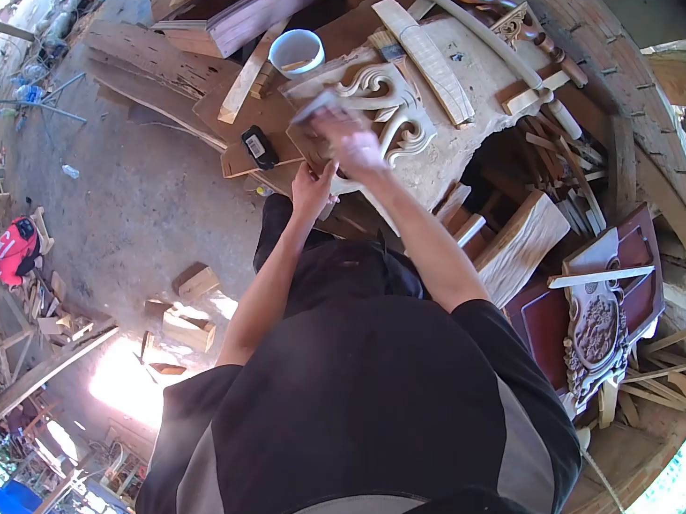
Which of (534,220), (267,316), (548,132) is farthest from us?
(548,132)

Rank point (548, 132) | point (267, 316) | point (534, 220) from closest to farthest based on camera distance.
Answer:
1. point (267, 316)
2. point (534, 220)
3. point (548, 132)

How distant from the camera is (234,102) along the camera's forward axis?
48.0cm

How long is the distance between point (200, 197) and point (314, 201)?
4.082 feet

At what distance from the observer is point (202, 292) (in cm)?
161.1

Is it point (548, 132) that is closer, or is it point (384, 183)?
point (384, 183)

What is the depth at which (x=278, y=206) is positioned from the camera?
0.88m

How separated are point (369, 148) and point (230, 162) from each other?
1.098ft

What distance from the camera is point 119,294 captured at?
163.6cm

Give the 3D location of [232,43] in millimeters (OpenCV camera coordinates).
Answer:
(-243, -498, 492)

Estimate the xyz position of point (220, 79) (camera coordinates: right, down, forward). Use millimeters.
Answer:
(-314, -475, 606)

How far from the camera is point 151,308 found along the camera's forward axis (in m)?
1.66

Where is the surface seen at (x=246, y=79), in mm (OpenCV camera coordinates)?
(-196, -379, 499)

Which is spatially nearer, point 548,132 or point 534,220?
point 534,220

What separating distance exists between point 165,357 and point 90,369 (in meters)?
1.29

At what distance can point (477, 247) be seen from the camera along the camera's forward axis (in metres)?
0.68

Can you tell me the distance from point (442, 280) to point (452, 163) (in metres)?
0.34

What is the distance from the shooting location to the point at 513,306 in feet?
2.19

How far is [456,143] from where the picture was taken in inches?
23.79

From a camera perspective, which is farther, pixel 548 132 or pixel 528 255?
pixel 548 132

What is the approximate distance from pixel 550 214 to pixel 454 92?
378 mm

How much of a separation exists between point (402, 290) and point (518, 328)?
1.434 feet

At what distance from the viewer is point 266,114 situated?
0.61m
